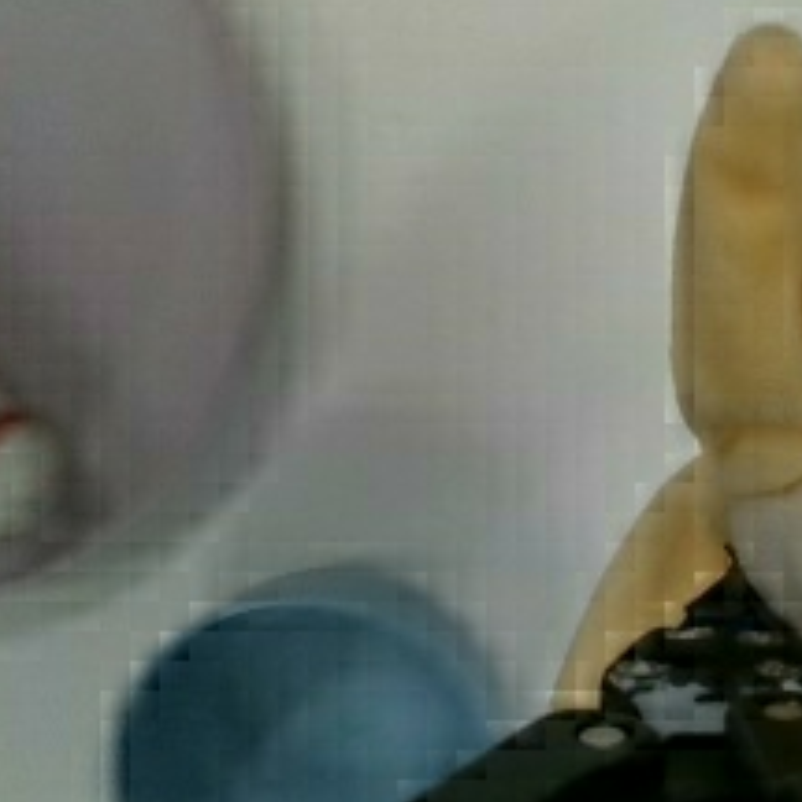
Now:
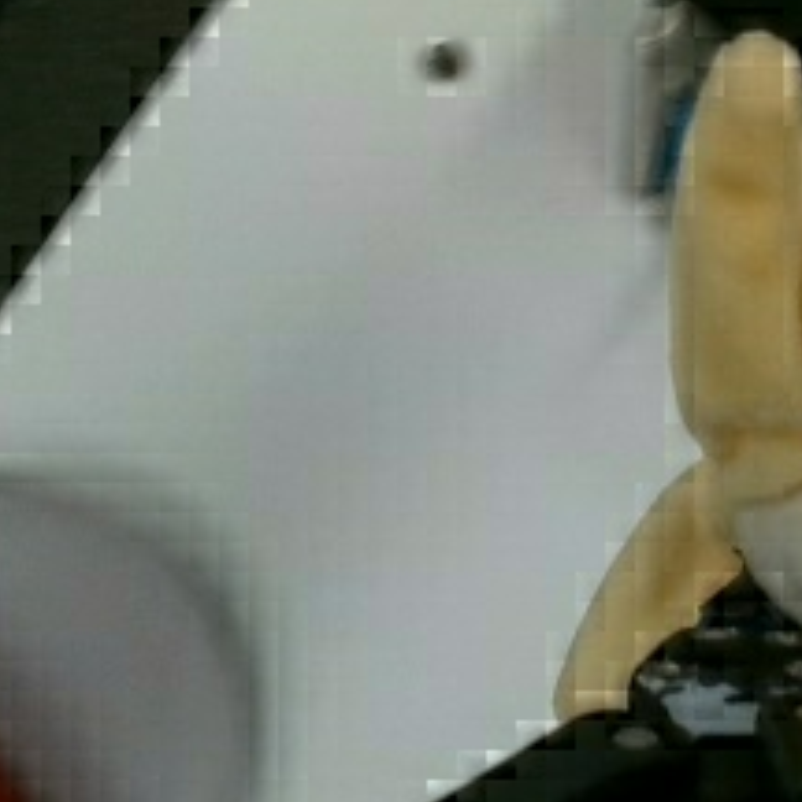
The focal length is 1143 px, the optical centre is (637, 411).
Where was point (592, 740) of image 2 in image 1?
on the gripper
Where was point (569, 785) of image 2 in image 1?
on the gripper
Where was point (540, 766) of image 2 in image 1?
on the gripper
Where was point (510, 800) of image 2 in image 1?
on the gripper
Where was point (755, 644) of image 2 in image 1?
on the gripper
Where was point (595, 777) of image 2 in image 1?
on the gripper
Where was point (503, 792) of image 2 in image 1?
on the gripper
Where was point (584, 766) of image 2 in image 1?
on the gripper
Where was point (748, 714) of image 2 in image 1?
on the gripper
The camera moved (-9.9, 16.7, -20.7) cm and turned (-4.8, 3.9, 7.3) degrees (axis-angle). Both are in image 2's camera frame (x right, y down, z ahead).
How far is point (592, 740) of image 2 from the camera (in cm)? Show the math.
In image 1: it moves with the camera, so can't triangulate
Depth ≈ 10.6 cm
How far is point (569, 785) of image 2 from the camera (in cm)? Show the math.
In image 1: it moves with the camera, so can't triangulate
Depth ≈ 9.9 cm
